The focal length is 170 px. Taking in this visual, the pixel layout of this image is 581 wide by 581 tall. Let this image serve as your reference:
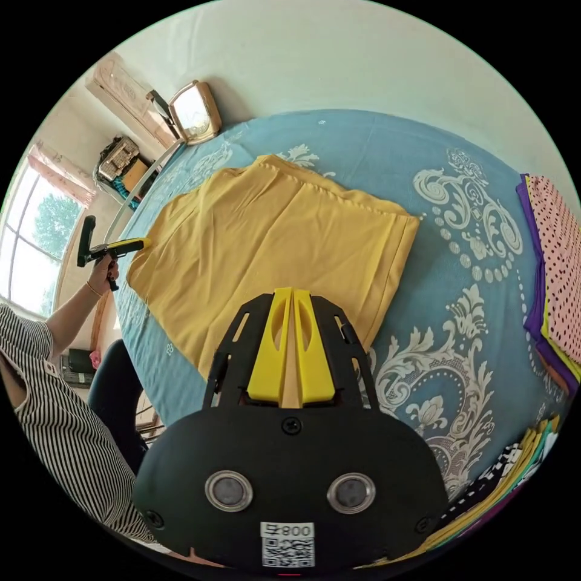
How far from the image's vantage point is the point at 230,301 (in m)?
0.243

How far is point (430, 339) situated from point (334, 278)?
0.442ft

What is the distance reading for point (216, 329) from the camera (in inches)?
9.18

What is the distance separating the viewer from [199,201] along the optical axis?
350mm

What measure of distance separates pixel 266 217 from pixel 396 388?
0.991ft

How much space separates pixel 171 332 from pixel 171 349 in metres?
0.033

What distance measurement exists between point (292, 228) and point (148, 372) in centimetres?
42.0

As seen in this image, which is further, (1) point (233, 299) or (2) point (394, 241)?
(1) point (233, 299)

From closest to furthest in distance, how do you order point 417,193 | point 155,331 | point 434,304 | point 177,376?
point 434,304, point 417,193, point 177,376, point 155,331

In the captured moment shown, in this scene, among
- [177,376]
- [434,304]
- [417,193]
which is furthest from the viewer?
[177,376]

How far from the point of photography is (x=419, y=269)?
0.176 meters

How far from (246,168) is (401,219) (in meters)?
0.369

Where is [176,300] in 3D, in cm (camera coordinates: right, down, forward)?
(-23.1, 0.8, 29.0)

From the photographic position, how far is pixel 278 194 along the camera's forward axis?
269 millimetres

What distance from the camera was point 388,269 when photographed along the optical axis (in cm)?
17.4

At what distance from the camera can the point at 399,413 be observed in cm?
14.0

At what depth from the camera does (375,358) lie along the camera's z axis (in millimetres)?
167

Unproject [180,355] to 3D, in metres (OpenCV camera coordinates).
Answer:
(-0.204, 0.106, 0.256)

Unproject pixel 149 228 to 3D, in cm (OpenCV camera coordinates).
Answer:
(-55.4, -25.9, 48.3)

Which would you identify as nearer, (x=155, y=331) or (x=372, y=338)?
(x=372, y=338)

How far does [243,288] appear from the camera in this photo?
245 millimetres

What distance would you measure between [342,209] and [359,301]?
13.4 centimetres

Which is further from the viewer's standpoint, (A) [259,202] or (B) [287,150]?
(B) [287,150]
